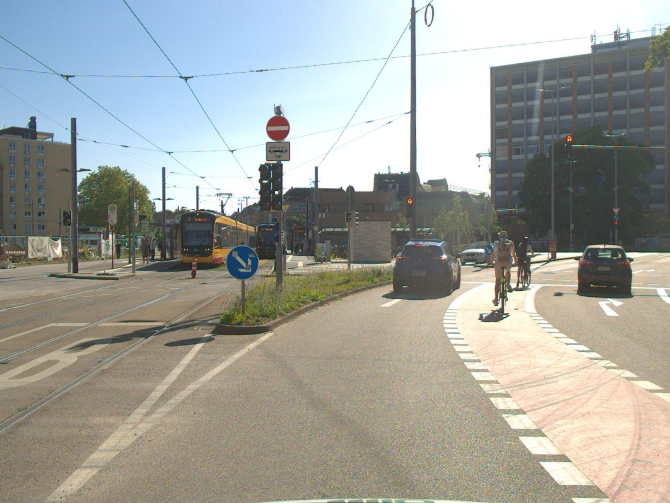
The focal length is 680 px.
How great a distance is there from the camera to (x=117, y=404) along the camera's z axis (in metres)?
6.60

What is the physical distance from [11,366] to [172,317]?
555cm

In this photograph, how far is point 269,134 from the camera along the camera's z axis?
16.4 metres

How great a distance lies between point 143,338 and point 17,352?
190cm

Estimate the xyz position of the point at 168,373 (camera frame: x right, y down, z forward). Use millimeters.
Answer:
(-1972, 1380, 8080)

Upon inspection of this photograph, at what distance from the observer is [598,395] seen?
23.4 feet

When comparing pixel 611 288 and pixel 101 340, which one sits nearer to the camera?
pixel 101 340

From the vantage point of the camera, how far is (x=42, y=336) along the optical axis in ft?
37.3

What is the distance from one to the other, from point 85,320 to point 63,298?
6321mm

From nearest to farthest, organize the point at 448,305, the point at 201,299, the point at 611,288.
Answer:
1. the point at 448,305
2. the point at 201,299
3. the point at 611,288

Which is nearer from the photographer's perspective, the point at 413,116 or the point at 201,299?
the point at 201,299

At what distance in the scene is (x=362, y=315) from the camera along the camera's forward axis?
46.7ft

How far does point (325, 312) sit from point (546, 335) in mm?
5052

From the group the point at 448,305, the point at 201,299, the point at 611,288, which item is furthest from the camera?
the point at 611,288

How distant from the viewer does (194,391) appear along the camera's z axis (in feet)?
23.7

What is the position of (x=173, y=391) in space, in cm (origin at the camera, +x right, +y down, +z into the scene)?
(-170, 141, 720)

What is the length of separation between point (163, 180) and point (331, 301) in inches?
1560

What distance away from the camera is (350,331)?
11834 mm

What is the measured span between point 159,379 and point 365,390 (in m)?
2.38

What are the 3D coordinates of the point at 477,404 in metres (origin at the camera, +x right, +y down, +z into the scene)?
(1.40, 1.43, 6.63)

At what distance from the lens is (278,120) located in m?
16.4

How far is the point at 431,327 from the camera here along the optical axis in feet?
41.1

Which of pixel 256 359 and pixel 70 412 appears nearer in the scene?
pixel 70 412
